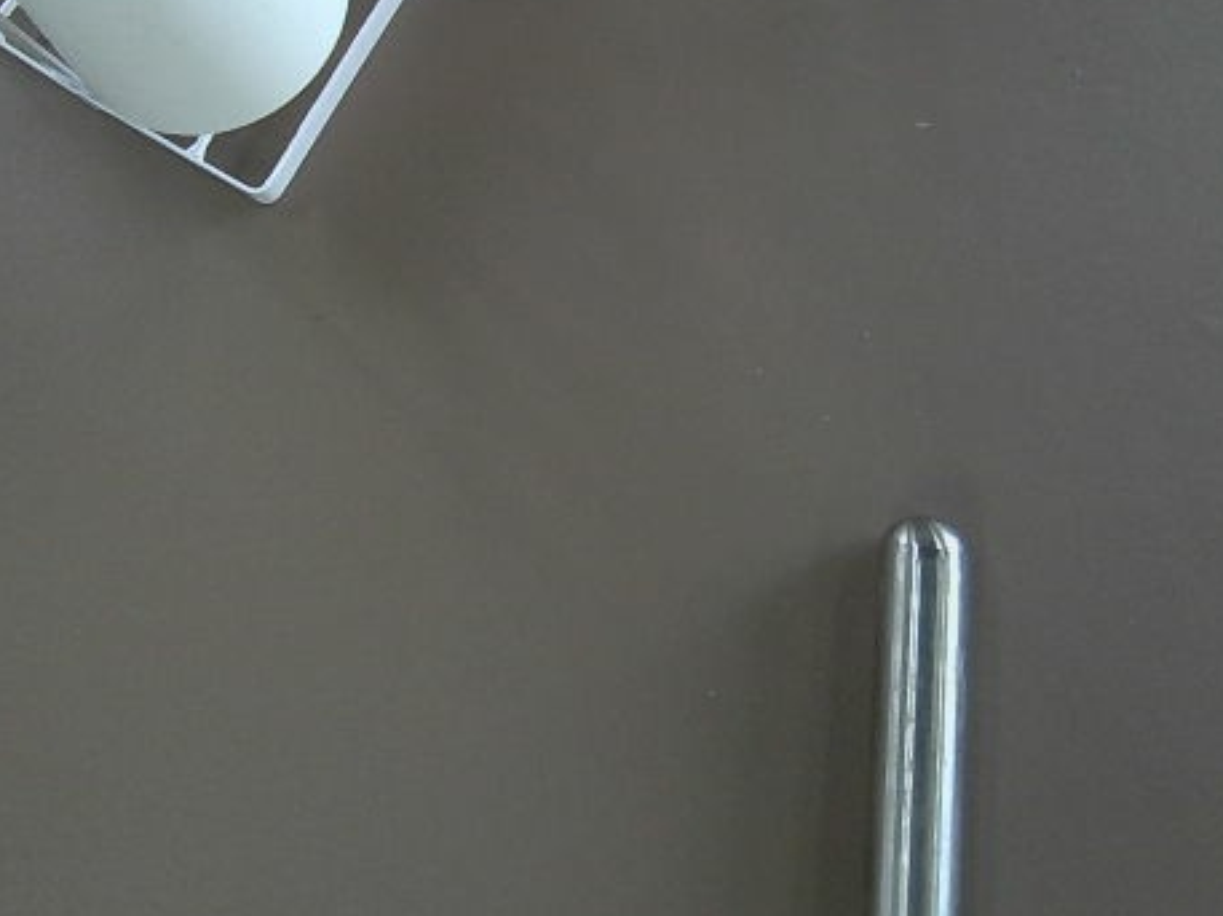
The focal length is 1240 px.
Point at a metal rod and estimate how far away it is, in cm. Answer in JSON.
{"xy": [924, 628], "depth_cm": 34.3}
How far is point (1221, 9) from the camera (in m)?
0.386
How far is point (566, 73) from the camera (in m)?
0.392
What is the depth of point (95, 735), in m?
0.366
